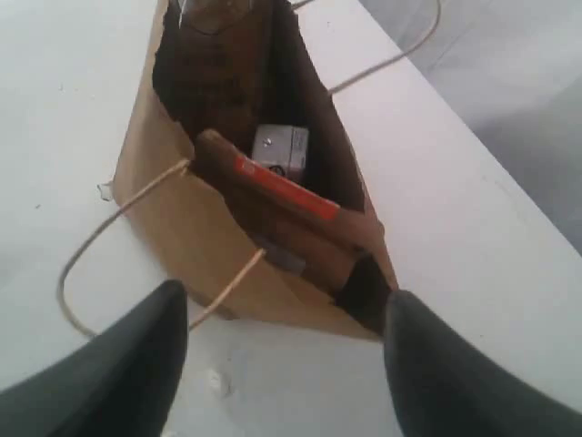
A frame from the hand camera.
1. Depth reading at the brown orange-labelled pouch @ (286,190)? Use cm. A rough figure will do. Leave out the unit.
26
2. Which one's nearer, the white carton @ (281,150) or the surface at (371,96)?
white carton @ (281,150)
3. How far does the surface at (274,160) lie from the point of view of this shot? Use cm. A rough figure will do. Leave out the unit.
34
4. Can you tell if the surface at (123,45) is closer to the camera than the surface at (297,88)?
no
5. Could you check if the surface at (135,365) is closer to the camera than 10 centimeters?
yes
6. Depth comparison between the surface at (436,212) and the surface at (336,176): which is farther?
surface at (436,212)
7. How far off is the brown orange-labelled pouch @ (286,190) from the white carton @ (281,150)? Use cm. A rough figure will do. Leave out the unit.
10
